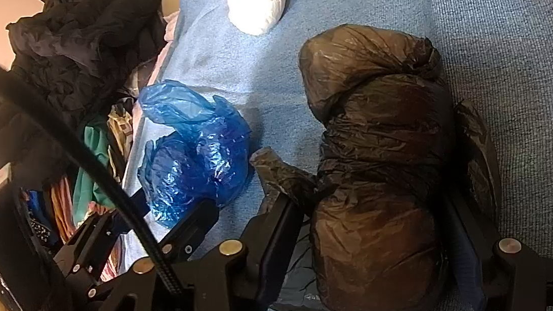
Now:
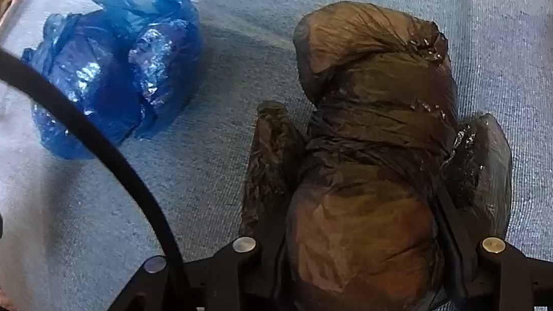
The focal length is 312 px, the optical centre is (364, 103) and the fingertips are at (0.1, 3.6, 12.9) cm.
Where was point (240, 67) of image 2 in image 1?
[283, 130]
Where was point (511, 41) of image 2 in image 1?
out of view
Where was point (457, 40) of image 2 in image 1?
[426, 30]
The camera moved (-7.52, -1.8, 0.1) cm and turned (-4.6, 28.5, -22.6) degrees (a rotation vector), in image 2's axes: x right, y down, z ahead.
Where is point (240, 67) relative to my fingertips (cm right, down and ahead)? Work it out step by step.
Same point in image 1: (283, 130)
Lens distortion: small
With the camera's turn undone = (283, 130) rotated by (4.6, -28.5, 22.6) degrees = (77, 28)
Parallax in x = 77 - 240 = -163 px
Pixels from centre = 77 - 364 = -287 px
Depth = (focal length × move right - pixels from centre × move ahead) / parallax = (312 × (-7.52) - (-287) × 0.1) / (-163) = (-2346.24 - (-28.7)) / (-163) = -2317.54 / (-163) = 14.2 cm
Right of the camera ≈ -6.1 cm
Down from the camera ≈ -1.7 cm
From the fingertips = (right, down, depth) - fingertips = (-6.1, -1.7, 14.2) - (0.1, 3.6, 12.9) = (-6.2, -5.3, 1.3) cm
Is that point where the fingertips would close? no
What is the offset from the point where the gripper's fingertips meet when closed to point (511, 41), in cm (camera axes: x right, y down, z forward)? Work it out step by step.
Same point in image 1: out of view, so can't triangulate
Depth ≈ 15.3 cm
Right of the camera ≈ 7.9 cm
Down from the camera ≈ -3.4 cm
From the fingertips = (right, down, depth) - fingertips = (7.9, -3.4, 15.3) - (0.1, 3.6, 12.9) = (7.8, -7.0, 2.4) cm
Is that point where the fingertips would close? no
